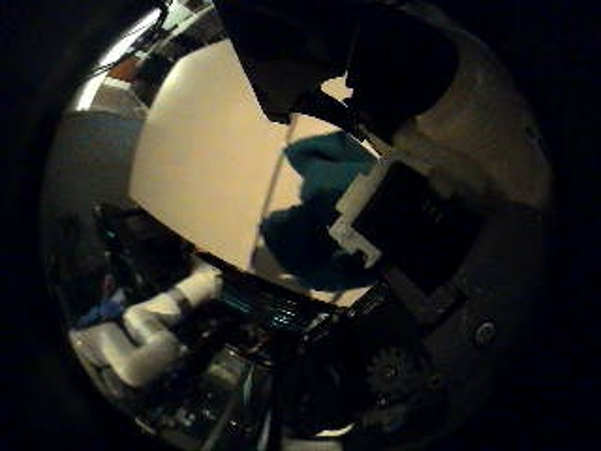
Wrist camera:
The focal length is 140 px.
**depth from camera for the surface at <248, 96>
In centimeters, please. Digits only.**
28.7

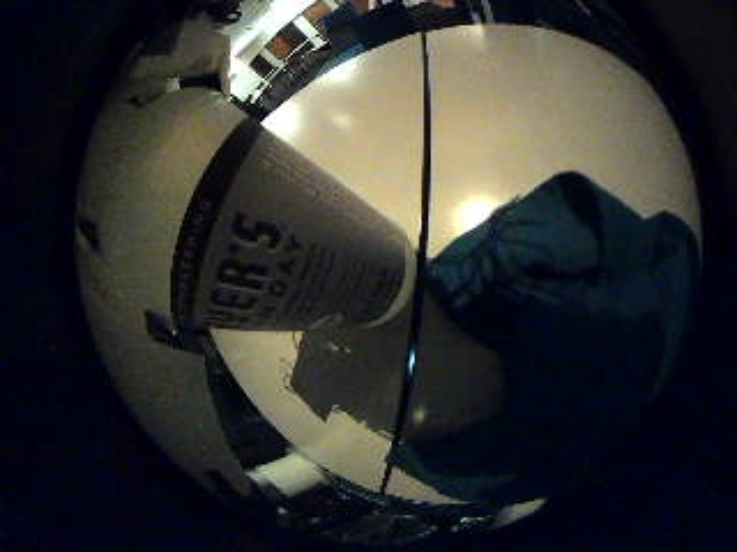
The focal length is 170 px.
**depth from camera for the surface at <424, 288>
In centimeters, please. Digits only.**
11.6

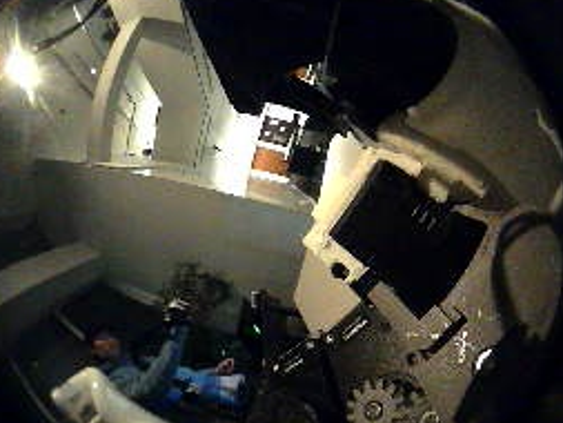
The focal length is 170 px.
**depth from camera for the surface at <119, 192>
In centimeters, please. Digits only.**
169.7

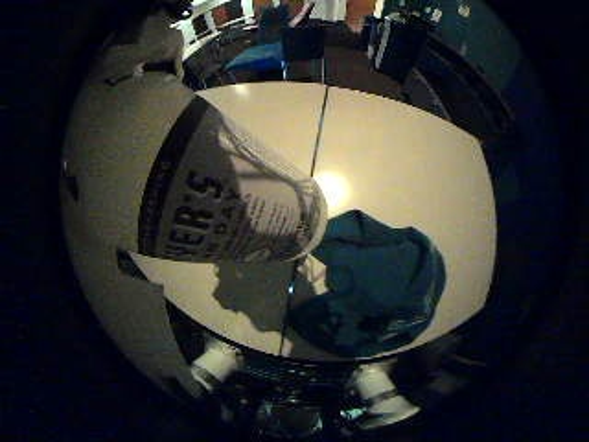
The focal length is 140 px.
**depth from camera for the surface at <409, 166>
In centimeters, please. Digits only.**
34.7

